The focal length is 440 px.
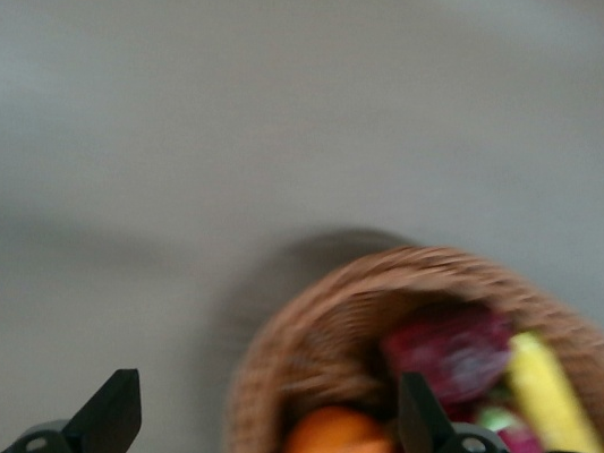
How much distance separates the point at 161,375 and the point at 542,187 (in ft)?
1.107

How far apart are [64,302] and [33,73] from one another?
0.512ft

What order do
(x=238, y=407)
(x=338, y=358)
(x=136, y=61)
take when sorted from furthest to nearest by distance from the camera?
(x=338, y=358)
(x=136, y=61)
(x=238, y=407)

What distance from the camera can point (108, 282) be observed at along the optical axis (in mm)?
308

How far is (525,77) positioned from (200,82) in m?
0.253

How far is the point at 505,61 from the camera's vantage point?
344 millimetres

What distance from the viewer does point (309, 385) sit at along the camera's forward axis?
12.54 inches

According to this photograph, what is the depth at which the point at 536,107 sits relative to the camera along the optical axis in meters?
0.354

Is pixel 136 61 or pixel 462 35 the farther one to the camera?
pixel 462 35

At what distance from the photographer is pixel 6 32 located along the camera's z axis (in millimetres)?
279

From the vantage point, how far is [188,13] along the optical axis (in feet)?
0.977

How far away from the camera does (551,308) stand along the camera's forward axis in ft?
1.006

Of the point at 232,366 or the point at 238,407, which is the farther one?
the point at 232,366

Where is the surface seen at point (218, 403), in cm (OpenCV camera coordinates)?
(-6.4, 13.5, 33.0)

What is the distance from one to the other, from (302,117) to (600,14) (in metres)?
0.259

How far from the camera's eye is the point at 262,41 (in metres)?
0.309

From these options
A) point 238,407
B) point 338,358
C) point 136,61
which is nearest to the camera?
point 238,407

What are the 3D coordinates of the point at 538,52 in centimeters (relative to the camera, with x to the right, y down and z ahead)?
(18.8, -13.8, 34.9)

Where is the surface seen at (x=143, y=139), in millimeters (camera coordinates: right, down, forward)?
(-110, -60, 302)

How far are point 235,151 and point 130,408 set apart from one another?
0.206 m

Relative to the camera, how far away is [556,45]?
1.152ft

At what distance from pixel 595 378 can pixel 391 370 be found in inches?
5.97

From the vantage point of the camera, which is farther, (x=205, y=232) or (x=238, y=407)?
(x=205, y=232)
